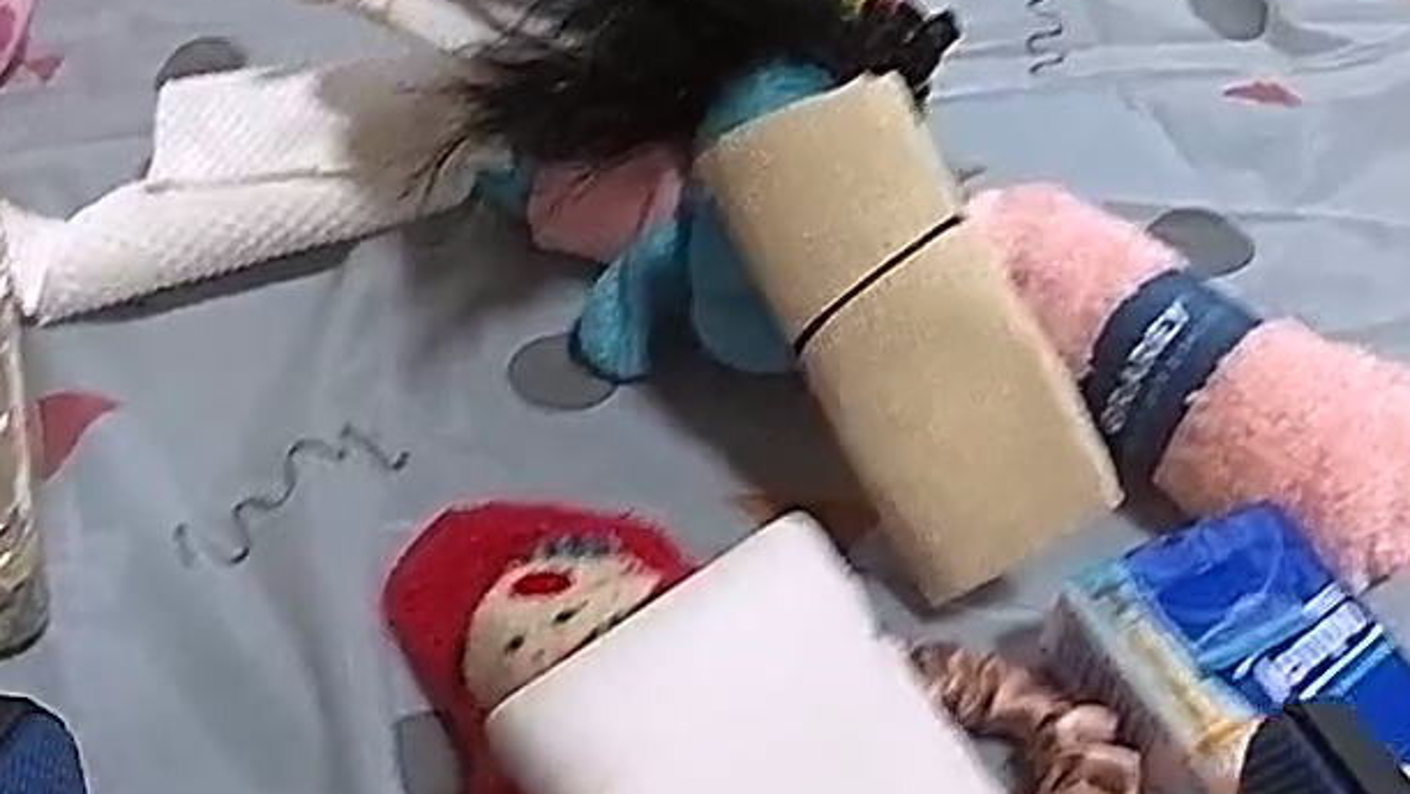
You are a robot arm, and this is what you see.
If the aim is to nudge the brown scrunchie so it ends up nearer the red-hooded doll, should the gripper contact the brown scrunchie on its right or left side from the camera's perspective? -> right
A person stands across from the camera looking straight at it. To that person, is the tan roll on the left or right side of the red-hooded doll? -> left
